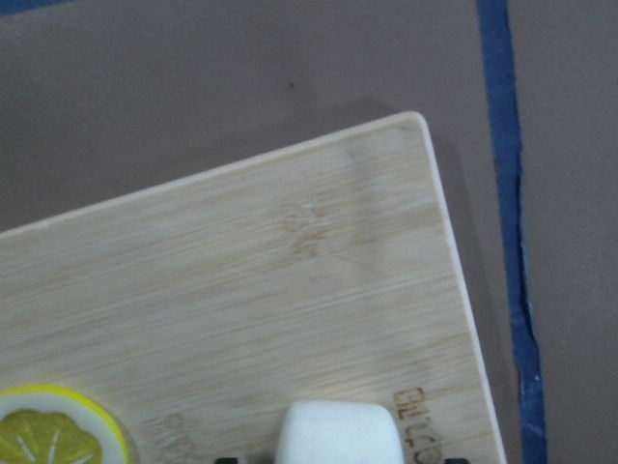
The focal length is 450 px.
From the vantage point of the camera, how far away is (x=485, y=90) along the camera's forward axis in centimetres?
14.5

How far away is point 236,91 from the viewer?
0.145 m

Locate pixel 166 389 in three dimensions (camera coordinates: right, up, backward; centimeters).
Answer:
(-4.7, -5.1, -14.8)

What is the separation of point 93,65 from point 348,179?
0.292 ft

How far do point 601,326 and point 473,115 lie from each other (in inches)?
3.45

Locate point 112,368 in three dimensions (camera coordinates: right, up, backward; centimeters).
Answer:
(-6.4, -4.4, -14.6)

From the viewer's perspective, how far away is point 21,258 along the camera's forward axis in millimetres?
141

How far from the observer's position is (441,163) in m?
0.149

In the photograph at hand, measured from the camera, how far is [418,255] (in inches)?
5.55

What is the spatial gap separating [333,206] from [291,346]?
4.7cm

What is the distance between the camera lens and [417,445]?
15.1 cm

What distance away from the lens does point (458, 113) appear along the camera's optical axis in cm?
14.6

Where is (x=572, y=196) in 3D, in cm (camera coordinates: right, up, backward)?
(8.8, 1.3, -15.1)

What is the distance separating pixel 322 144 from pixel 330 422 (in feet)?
0.275

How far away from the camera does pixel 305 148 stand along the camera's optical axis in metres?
0.137

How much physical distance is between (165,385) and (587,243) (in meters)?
0.150

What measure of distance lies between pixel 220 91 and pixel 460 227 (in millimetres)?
91

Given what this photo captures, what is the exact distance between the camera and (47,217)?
15.0cm
